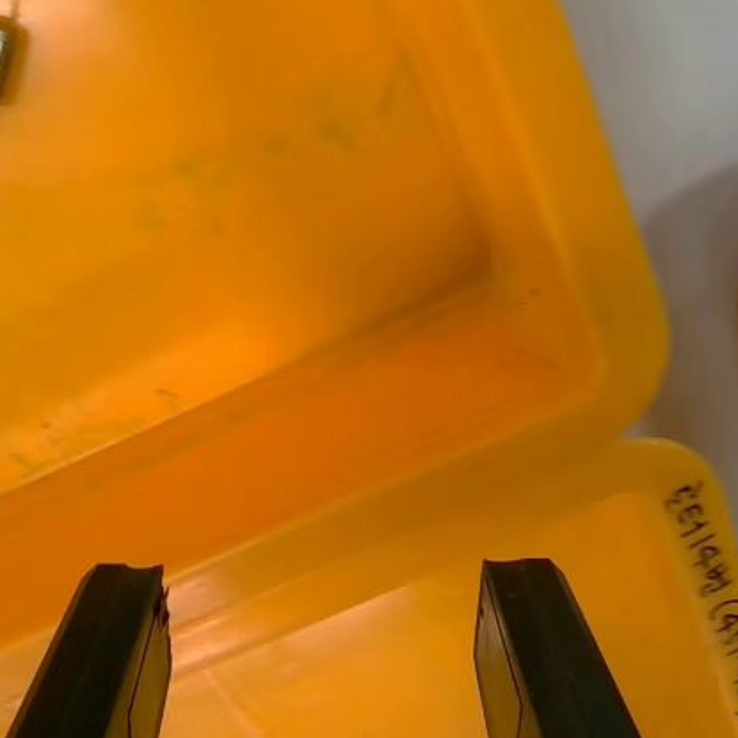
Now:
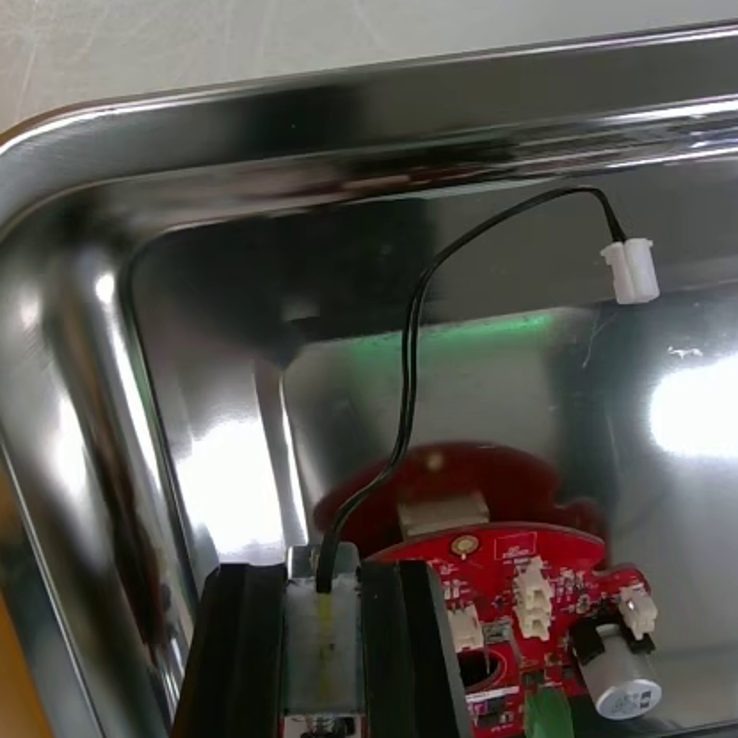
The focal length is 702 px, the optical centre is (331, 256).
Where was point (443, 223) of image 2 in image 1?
out of view
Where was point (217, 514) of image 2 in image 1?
out of view
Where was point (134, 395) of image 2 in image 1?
out of view
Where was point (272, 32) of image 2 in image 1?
out of view
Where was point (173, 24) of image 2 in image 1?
out of view
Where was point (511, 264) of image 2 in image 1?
out of view
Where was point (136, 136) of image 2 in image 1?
out of view
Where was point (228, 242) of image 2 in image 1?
out of view
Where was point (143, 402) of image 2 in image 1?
out of view
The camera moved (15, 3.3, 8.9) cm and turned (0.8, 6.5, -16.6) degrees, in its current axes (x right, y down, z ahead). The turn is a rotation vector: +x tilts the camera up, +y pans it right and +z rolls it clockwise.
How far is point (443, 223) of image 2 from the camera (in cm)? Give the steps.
In image 1: out of view, so can't triangulate
Estimated depth ≈ 14.3 cm
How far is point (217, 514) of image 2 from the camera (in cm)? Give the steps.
In image 1: out of view, so can't triangulate
Estimated depth ≈ 16.3 cm
